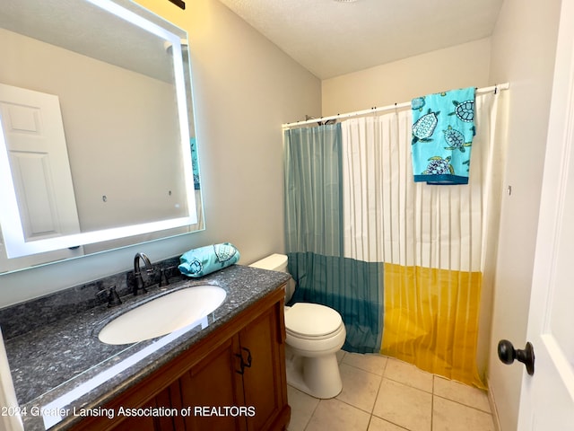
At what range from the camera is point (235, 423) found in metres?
1.00

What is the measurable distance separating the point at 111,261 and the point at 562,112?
1.50 meters

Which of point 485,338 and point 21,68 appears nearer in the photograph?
point 21,68

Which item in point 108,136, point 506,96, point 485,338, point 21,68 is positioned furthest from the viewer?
point 485,338

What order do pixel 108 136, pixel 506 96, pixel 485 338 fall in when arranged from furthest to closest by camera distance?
pixel 485 338
pixel 506 96
pixel 108 136

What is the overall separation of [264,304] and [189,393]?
411 mm

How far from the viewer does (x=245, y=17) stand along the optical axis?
163cm

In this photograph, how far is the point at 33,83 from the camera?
886 millimetres

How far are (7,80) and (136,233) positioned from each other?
669mm

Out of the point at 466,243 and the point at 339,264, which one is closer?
the point at 466,243

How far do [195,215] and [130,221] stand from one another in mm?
325

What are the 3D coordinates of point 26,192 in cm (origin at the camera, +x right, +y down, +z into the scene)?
(-91, -8, 87)

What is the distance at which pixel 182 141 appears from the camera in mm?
1350

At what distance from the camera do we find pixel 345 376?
5.65 ft

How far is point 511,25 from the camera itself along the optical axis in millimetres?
1311

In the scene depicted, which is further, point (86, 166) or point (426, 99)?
point (426, 99)

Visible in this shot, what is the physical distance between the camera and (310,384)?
161 centimetres

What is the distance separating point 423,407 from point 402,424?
19 centimetres

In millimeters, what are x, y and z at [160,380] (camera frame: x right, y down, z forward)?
(-367, 479, 729)

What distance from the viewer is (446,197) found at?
153cm

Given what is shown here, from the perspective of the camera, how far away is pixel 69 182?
98 cm

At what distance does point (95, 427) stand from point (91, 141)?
0.99m

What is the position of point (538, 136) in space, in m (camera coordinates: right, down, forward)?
(0.91, -0.29, 0.90)
